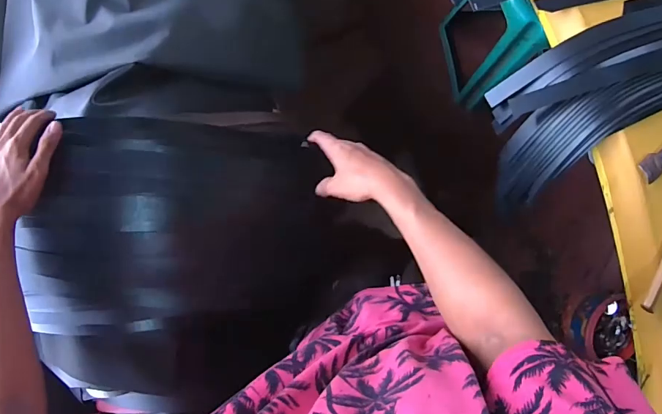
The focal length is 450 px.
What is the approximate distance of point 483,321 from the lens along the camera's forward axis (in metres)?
0.382

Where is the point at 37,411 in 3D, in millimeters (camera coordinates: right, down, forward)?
(-280, 211, 338)

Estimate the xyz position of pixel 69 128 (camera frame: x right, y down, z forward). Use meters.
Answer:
(-0.334, -0.092, 0.499)

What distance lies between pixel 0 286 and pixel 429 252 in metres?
0.446

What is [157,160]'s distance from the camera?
588 millimetres

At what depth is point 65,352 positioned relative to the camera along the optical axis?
538 millimetres

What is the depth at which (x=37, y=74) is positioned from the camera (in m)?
0.599

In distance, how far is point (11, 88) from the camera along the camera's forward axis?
25.43 inches

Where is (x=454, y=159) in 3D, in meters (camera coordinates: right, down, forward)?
(0.368, -0.136, 1.303)

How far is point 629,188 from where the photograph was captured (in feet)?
1.971

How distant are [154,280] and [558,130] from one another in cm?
64.7

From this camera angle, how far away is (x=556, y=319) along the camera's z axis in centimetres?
133.7

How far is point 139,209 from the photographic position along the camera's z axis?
1.902 ft

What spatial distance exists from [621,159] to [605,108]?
87 millimetres

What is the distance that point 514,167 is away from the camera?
70.5 cm
